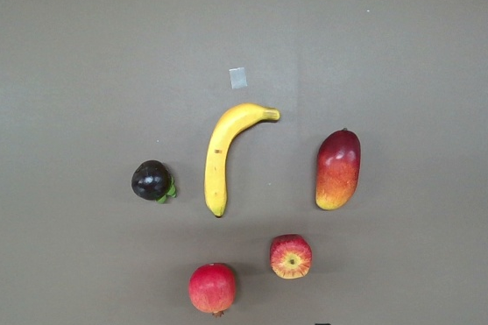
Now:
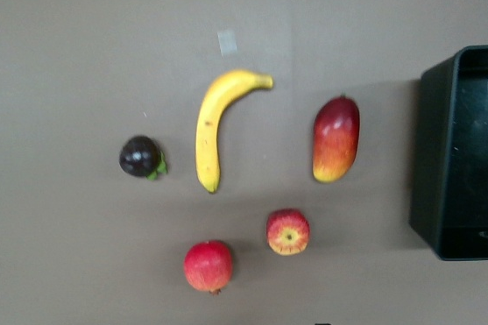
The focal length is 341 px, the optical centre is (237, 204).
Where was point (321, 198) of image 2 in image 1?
[323, 225]
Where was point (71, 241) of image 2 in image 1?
[79, 259]
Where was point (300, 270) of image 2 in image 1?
[302, 294]
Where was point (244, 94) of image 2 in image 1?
[252, 125]
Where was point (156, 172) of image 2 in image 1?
[166, 195]
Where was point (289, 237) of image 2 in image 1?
[292, 262]
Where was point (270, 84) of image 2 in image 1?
[277, 117]
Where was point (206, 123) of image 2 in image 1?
[216, 150]
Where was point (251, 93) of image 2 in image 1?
[258, 124]
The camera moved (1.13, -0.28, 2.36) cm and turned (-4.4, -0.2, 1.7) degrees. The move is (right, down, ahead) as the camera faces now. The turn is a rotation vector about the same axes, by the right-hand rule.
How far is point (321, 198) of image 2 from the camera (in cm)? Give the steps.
Match in image 1: (323, 225)
Lens distortion: small
Without the rotation = (323, 225) rotated by (4.4, 0.2, -1.7) degrees = (324, 196)
Parallax in x = 324 − 321 = 3 px, too small to triangulate
Estimated depth ≈ 53.6 cm
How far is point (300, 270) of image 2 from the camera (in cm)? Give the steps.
Match in image 1: (302, 294)
Lens distortion: small
Without the rotation = (302, 294) rotated by (4.4, 0.2, -1.7) degrees = (304, 265)
Parallax in y = 265 − 270 = -5 px, too small to triangulate
Estimated depth ≈ 56.9 cm
